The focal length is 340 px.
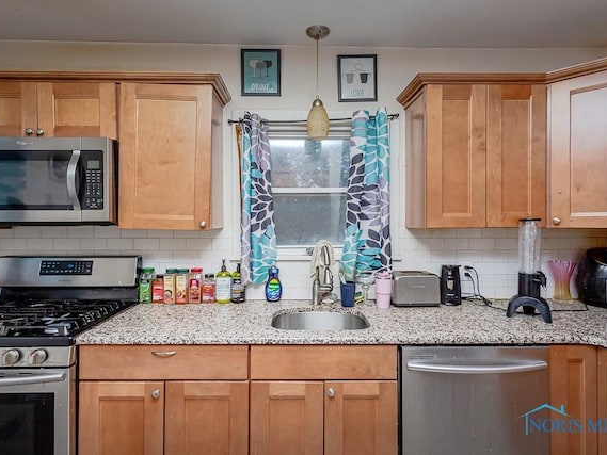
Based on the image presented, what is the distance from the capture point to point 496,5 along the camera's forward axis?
5.75ft

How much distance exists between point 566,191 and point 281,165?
1550mm

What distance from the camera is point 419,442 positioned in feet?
4.69

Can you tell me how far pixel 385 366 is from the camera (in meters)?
1.45

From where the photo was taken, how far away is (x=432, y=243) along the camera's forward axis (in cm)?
216

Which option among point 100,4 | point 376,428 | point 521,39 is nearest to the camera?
point 376,428

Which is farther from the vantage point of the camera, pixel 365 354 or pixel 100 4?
pixel 100 4

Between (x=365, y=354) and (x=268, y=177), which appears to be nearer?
(x=365, y=354)

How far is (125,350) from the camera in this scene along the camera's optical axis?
1.43 m

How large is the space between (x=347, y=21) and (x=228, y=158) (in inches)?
39.9

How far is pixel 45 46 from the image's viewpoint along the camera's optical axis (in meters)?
2.07

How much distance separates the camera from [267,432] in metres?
1.42

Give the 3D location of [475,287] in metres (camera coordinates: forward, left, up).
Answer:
(2.15, -1.06, -0.37)

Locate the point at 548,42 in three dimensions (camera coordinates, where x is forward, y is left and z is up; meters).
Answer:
(2.11, -1.48, 1.12)

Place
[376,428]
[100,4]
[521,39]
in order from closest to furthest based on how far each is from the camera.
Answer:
[376,428], [100,4], [521,39]

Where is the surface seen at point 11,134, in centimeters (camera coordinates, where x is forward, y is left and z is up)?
(175, 151, 48)

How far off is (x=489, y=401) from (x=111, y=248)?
212 centimetres

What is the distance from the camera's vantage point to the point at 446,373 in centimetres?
143

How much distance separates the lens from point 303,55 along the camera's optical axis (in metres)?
2.12

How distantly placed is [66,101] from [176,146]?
62 centimetres

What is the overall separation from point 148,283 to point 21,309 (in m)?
0.60

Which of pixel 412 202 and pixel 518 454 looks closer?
pixel 518 454

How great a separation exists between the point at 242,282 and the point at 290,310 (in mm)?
349
